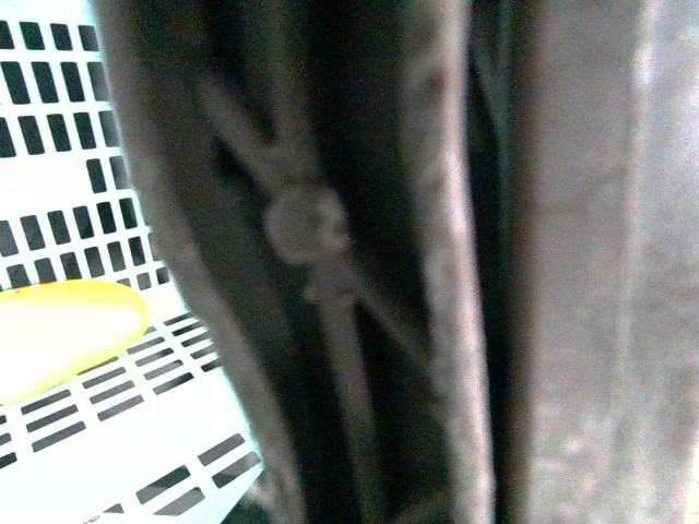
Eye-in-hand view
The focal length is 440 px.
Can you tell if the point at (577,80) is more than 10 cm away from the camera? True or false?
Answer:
False.
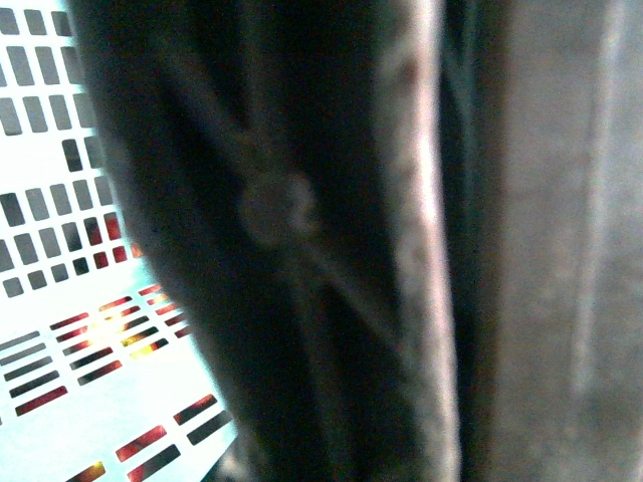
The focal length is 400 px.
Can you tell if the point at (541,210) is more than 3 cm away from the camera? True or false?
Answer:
True.
